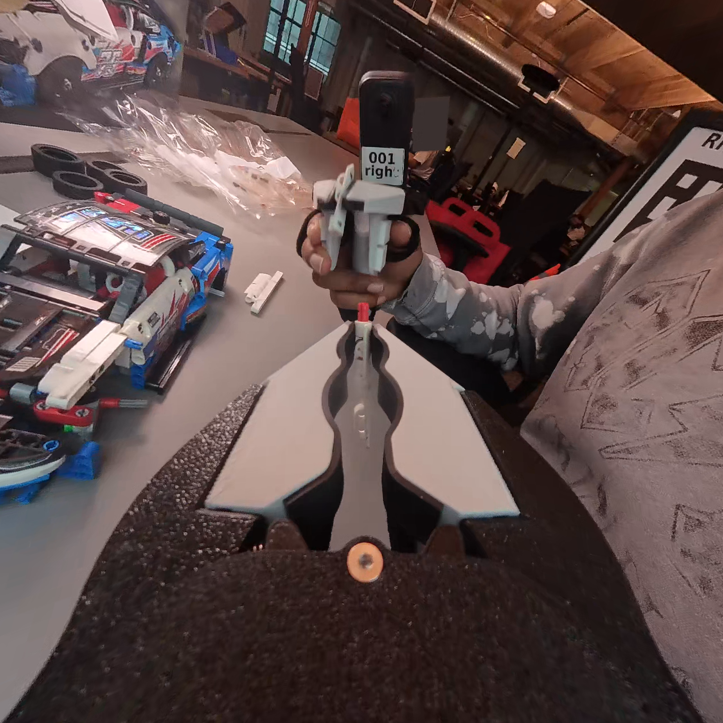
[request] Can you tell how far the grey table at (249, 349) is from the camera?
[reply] 29.0 centimetres.
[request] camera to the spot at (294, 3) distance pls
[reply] Approximately 402.0 centimetres.
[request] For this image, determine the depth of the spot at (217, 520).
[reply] Around 6.2 centimetres.
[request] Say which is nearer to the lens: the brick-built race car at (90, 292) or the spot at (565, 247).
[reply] It looks like the brick-built race car at (90, 292) is nearer.
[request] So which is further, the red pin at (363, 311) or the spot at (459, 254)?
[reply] That's the spot at (459, 254).
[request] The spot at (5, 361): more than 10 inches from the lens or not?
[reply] No
